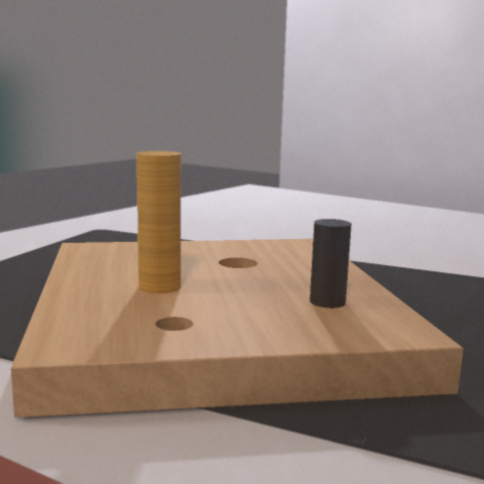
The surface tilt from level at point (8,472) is 0 degrees.
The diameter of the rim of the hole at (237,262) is 2.3 centimeters.
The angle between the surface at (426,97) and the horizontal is 90 degrees.
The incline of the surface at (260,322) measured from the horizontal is 0 degrees.
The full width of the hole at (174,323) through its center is 1.6 centimeters.
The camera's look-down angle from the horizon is 14 degrees.
